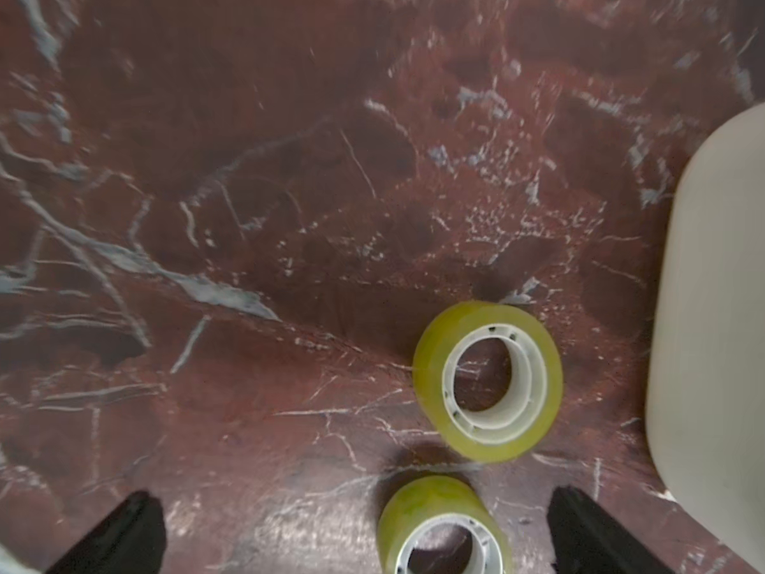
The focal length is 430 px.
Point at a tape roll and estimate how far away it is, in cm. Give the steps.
Position in the image: (498, 432)
Endpoints: (430, 420), (549, 336)
Size in pixels = √((549 - 430)² + (420 - 336)²) = 146 px
Physical size ≈ 4.6 cm
Depth = focal length · physical size / size in pixels = 430 · 4.6 / 146 = 13.5 cm
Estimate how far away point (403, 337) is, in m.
0.152
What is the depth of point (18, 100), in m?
0.138
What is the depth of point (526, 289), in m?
0.156
